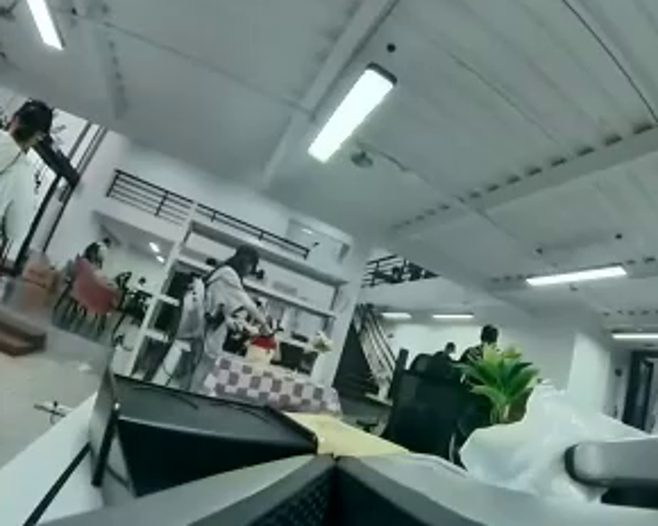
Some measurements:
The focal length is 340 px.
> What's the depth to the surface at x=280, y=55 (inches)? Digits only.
93.8
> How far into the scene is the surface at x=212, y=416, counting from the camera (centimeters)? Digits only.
38.0
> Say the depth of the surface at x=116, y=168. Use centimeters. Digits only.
577.9
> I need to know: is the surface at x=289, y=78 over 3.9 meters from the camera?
nope
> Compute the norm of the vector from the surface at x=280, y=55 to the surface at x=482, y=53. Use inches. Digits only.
56.9
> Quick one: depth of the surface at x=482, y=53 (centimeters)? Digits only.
184.9
